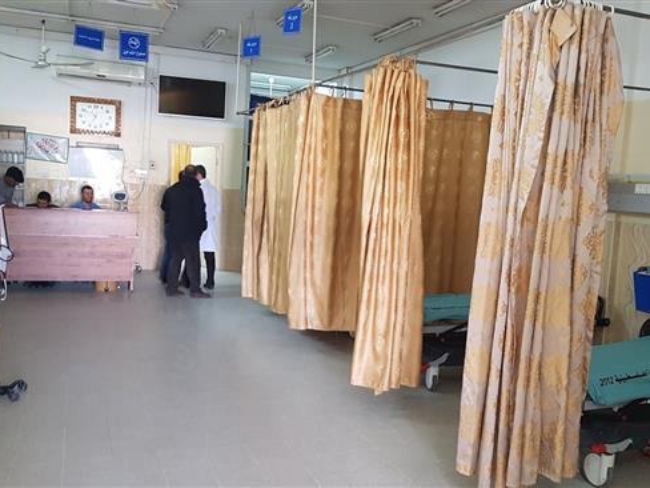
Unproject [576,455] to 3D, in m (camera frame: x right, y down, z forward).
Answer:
(1.18, 1.00, 3.03)

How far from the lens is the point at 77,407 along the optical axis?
4280 millimetres

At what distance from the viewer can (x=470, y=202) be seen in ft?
20.1

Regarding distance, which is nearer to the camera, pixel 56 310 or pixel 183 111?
pixel 56 310

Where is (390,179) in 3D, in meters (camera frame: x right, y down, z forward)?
(0.44, -0.43, 4.32)

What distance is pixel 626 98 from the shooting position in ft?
18.2

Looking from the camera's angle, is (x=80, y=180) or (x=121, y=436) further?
(x=80, y=180)

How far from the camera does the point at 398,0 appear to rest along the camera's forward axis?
23.0 ft

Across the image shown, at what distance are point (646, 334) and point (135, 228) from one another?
592 cm

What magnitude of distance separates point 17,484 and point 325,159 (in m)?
3.42

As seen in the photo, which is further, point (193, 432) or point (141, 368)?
point (141, 368)

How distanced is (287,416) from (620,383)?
2.05 metres

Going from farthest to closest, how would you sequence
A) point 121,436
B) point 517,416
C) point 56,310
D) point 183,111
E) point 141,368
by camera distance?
1. point 183,111
2. point 56,310
3. point 141,368
4. point 121,436
5. point 517,416

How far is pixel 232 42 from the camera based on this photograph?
9472 mm

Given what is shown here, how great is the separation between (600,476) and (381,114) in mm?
2598

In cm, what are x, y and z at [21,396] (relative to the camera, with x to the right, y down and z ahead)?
(-201, 102, 443)

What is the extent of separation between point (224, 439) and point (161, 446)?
0.36 metres

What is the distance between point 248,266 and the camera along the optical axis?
23.3 ft

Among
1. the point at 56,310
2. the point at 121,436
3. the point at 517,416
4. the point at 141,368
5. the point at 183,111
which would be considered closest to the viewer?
the point at 517,416

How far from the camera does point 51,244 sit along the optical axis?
7.93 meters

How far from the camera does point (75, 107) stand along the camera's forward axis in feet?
32.1

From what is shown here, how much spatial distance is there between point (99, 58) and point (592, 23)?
336 inches

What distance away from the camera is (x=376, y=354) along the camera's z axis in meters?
4.31
